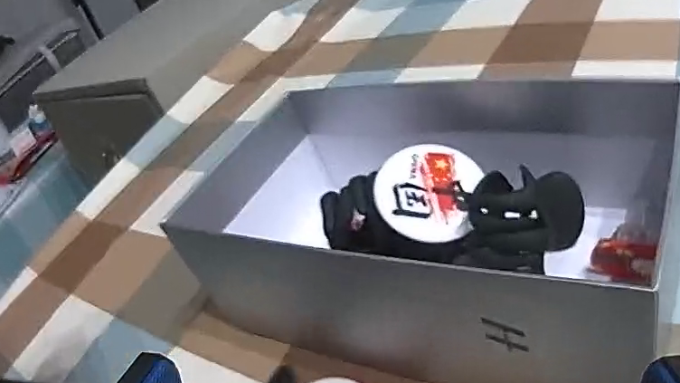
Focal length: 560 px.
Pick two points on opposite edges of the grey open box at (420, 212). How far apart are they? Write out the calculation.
Real span ≈ 11.6 cm
Edge pixels: (400, 375), (437, 80)
Apparent span = √((437 - 400)² + (375 - 80)²) = 297 px
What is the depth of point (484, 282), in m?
0.137
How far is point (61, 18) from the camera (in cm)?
283.7
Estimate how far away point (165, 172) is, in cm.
39.8
